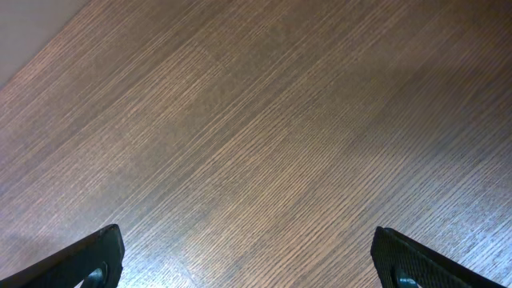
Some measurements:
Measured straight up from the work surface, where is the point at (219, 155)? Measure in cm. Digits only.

0.0

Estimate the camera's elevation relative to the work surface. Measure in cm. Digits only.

25.5

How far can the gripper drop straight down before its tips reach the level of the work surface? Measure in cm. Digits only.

15.7

